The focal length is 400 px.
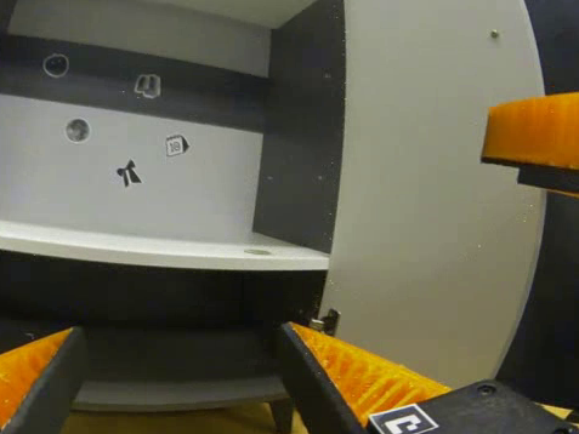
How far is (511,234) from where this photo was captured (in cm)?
28.4

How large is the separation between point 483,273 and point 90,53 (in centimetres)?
64.2

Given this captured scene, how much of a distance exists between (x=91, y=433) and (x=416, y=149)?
23.25 inches

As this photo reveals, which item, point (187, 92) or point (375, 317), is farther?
point (187, 92)

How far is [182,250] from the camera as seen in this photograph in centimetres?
42.4

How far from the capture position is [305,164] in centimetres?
58.2

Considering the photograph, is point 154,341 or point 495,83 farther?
point 154,341

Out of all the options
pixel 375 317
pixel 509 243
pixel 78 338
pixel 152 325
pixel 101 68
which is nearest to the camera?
pixel 78 338

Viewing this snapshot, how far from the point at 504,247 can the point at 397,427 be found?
25.8 cm

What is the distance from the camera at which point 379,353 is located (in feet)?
1.307

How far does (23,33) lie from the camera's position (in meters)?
0.457

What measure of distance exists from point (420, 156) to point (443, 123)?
46 mm

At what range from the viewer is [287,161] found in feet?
2.079

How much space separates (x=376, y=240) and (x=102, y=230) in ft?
1.464

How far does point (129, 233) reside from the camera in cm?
63.5

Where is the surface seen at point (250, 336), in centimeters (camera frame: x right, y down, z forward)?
(-5.9, 24.3, 67.2)

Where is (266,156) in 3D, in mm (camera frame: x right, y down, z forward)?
(-40, -122, 701)

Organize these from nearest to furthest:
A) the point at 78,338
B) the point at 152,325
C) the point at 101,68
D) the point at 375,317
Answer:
1. the point at 78,338
2. the point at 375,317
3. the point at 101,68
4. the point at 152,325

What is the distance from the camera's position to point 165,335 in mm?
610

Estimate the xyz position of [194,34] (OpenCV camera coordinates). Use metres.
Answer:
(-0.155, -0.363, 0.606)

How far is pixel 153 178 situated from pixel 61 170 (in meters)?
0.158

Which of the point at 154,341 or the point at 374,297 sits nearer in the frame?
the point at 374,297

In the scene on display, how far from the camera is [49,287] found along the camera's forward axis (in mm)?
548
